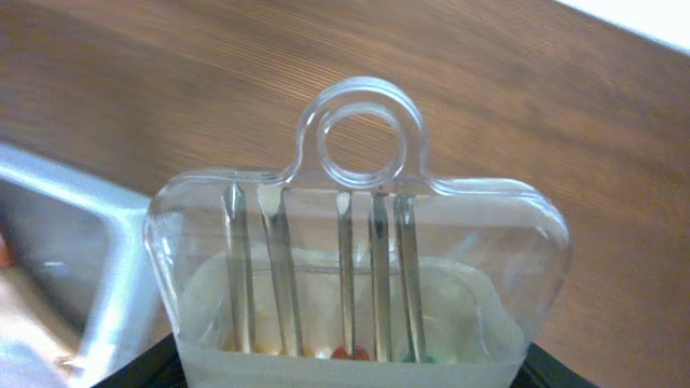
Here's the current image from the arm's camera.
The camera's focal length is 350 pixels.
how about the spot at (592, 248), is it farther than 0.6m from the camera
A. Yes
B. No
B

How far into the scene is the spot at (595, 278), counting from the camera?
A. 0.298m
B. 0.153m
A

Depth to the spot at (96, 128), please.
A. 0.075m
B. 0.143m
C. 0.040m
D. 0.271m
D

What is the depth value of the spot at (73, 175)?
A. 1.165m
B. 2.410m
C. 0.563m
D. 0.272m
D

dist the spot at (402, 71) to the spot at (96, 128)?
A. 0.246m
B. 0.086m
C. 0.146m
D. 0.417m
A

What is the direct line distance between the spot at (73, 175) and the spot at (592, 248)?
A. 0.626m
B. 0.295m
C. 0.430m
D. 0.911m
C

